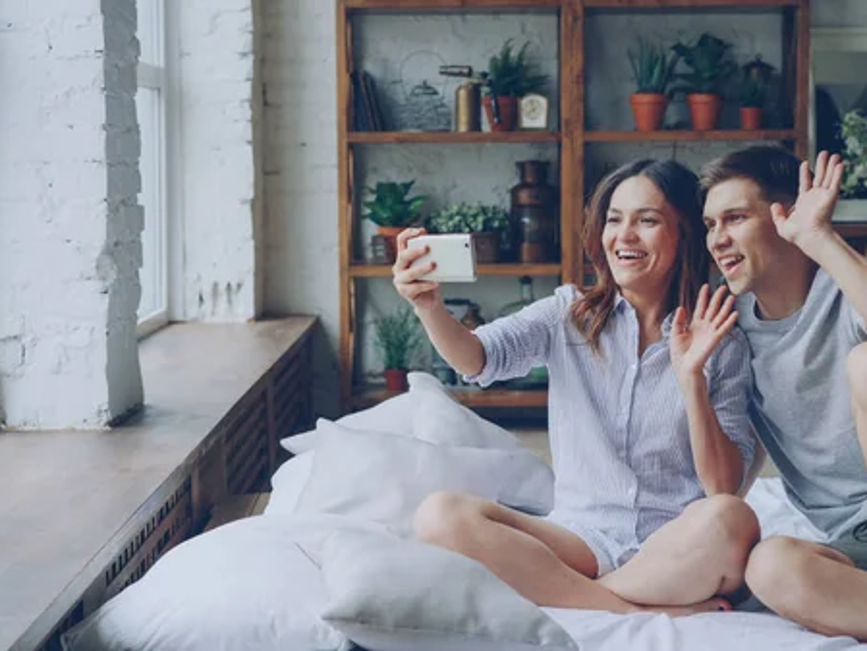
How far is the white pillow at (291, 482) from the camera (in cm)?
321.7
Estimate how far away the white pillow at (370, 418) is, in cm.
351.0
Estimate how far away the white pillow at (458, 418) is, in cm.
338.7
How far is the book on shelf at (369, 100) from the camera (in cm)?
554.3
